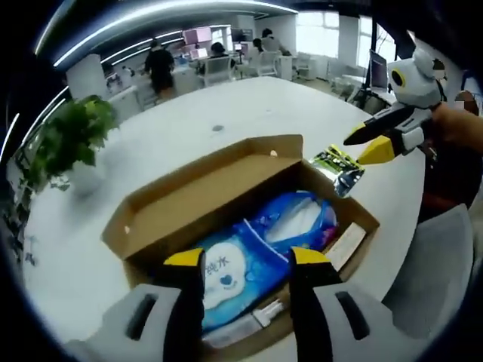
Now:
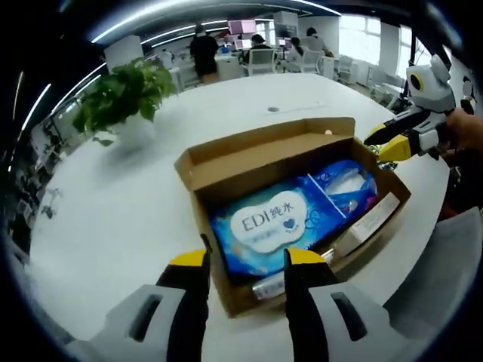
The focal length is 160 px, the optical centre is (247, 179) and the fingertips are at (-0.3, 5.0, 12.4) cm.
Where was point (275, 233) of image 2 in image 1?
[213, 291]
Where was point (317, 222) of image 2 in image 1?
[259, 274]
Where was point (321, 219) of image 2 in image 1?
[264, 270]
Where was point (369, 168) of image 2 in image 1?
[324, 195]
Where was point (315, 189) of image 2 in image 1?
[253, 238]
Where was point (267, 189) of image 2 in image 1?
[201, 242]
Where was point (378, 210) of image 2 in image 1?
[340, 244]
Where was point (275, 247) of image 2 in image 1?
[215, 304]
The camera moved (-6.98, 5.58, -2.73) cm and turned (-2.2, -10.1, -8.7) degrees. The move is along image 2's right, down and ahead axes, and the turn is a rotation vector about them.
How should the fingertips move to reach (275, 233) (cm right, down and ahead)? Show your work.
Same point in image 1: (213, 291)
Lens distortion: too large to triangulate
Estimated depth: about 20.1 cm
Right of the camera: about 3.8 cm
Down from the camera: about 7.1 cm
From the fingertips = (right, down, depth) - fingertips = (3.8, 7.1, 20.1) - (-0.3, 5.0, 12.4) = (4.1, 2.1, 7.7) cm
Between the fingers? no
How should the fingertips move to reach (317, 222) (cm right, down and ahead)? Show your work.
Same point in image 1: (259, 274)
Lens distortion: too large to triangulate
Estimated depth: about 20.3 cm
Right of the camera: about 9.8 cm
Down from the camera: about 5.9 cm
From the fingertips = (right, down, depth) - fingertips = (9.8, 5.9, 20.3) - (-0.3, 5.0, 12.4) = (10.1, 0.9, 7.9) cm
Between the fingers? no
